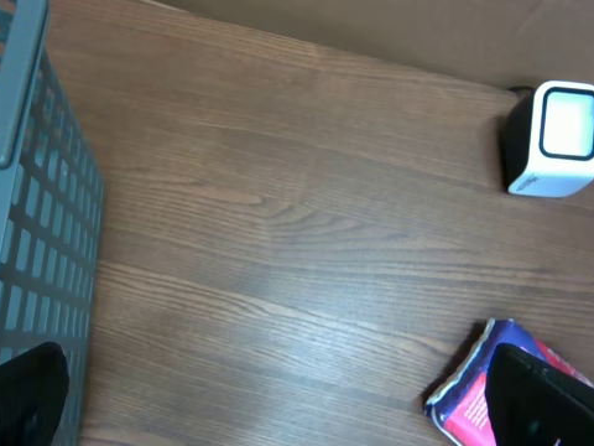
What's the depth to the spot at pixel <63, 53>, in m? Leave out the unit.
0.536
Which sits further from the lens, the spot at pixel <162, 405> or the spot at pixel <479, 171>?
spot at pixel <479, 171>
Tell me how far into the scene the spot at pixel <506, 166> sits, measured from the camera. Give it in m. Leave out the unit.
0.553
